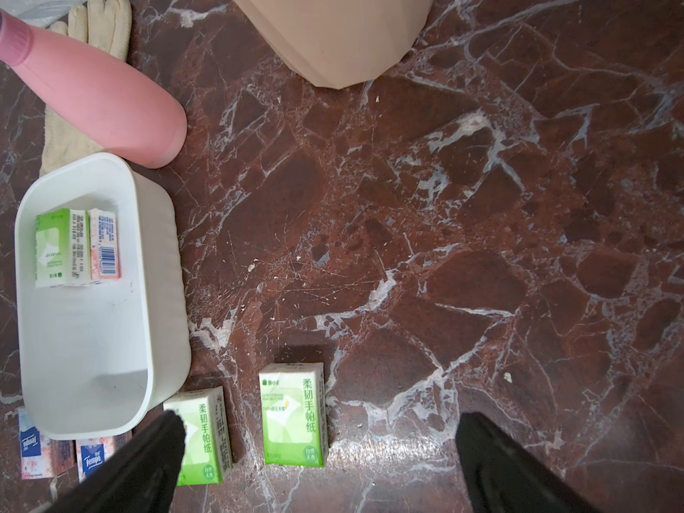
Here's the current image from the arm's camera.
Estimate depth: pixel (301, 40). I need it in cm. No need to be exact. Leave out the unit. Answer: 21
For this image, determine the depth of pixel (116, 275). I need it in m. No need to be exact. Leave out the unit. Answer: 0.31
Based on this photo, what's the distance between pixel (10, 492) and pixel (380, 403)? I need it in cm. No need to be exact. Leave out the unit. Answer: 50
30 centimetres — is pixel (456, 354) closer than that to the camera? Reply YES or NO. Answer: YES
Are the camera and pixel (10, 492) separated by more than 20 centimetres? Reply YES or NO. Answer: YES
